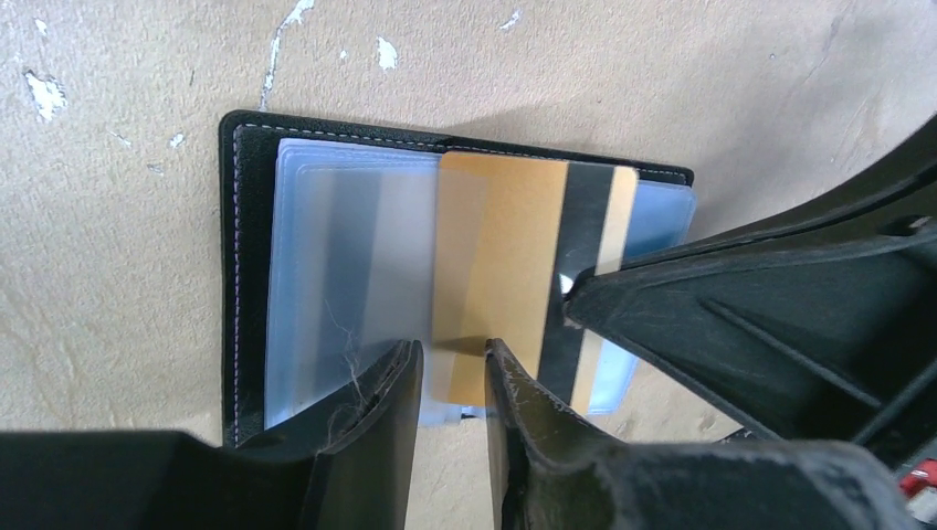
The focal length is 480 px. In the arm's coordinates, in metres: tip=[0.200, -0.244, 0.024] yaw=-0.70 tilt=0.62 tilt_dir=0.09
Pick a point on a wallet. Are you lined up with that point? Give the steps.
Wallet: at (518, 199)
Spot straight below the gripper: (442, 339)
Offset right in the image ≈ 0.023 m
Offset up in the image ≈ 0.046 m
Image right, in the arm's axes = (cos(yaw), sin(yaw)) = (cos(-0.70), sin(-0.70)) = (0.765, -0.644)
Image up, in the arm's axes = (-sin(yaw), cos(yaw)) = (0.644, 0.765)
Move = offset right × image right + offset up × image up = 0.023 × (0.765, -0.644) + 0.046 × (0.644, 0.765) = (0.047, 0.020) m
Goal = tip + move = (0.200, -0.244) + (0.047, 0.020) = (0.247, -0.224) m
Length of the move = √(0.047² + 0.020²) = 0.051 m
Lined up (within 0.02 m)? 0.051 ≥ 0.02, so no
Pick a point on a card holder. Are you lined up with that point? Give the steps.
Card holder: at (252, 131)
Spot straight below the gripper: (442, 339)
Offset right in the image ≈ -0.045 m
Offset up in the image ≈ 0.068 m
Image right, in the arm's axes = (cos(yaw), sin(yaw)) = (cos(-0.70), sin(-0.70)) = (0.765, -0.644)
Image up, in the arm's axes = (-sin(yaw), cos(yaw)) = (0.644, 0.765)
Move = offset right × image right + offset up × image up = -0.045 × (0.765, -0.644) + 0.068 × (0.644, 0.765) = (0.009, 0.081) m
Goal = tip + move = (0.200, -0.244) + (0.009, 0.081) = (0.209, -0.163) m
Length of the move = √(0.009² + 0.081²) = 0.081 m
Lined up (within 0.02 m)? 0.081 ≥ 0.02, so no
